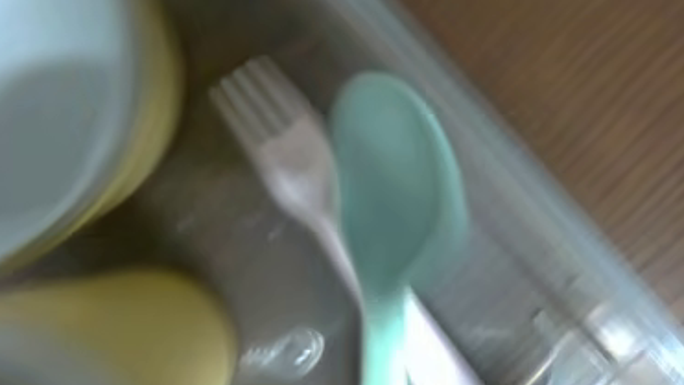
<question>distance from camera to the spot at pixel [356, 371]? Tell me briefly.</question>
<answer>The depth of the spot at pixel [356, 371] is 21.2 centimetres.</answer>
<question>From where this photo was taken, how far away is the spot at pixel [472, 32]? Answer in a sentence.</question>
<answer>Measured from the camera, the spot at pixel [472, 32] is 20.5 centimetres away.</answer>
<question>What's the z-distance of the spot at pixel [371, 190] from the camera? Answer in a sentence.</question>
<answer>The spot at pixel [371, 190] lies at roughly 20.9 centimetres from the camera.</answer>
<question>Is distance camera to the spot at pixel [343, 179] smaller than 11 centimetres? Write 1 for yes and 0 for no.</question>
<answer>0</answer>
